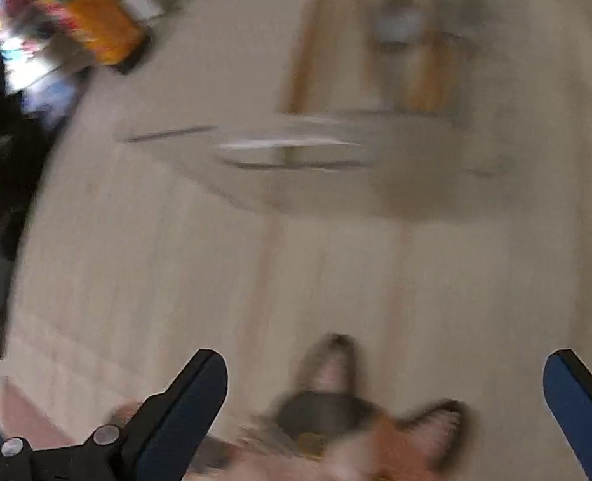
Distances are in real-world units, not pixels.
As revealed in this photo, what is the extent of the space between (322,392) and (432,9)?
0.879 feet

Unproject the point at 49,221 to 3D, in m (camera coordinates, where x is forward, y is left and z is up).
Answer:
(0.365, 0.275, 0.020)

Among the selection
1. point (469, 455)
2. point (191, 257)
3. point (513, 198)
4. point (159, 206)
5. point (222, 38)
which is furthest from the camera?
point (222, 38)

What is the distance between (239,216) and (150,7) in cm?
37.4

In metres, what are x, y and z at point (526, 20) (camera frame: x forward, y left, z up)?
(0.203, -0.151, 0.157)

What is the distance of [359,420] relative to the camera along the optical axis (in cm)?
17.8

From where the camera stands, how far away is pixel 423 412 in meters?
0.166

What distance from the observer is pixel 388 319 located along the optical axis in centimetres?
18.7

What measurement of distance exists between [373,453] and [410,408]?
0.030m

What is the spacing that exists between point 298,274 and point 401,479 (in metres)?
0.122

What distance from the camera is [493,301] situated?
0.167m

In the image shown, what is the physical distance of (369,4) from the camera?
264 mm

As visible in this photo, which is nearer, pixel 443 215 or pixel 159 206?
pixel 443 215

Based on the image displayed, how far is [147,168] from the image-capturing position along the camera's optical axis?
0.307 m

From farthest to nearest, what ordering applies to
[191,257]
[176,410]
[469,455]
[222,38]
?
[222,38]
[191,257]
[469,455]
[176,410]

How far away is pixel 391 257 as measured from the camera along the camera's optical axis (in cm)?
19.6

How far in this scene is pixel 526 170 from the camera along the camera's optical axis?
0.177 meters

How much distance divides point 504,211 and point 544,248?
1.12 inches

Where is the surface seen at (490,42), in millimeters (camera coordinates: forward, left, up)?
(210, -122, 133)

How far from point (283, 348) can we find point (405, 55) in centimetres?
20.1

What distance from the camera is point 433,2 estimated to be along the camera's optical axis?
24.0 centimetres

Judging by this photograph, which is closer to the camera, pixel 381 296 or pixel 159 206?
pixel 381 296

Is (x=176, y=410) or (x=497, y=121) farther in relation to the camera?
(x=497, y=121)
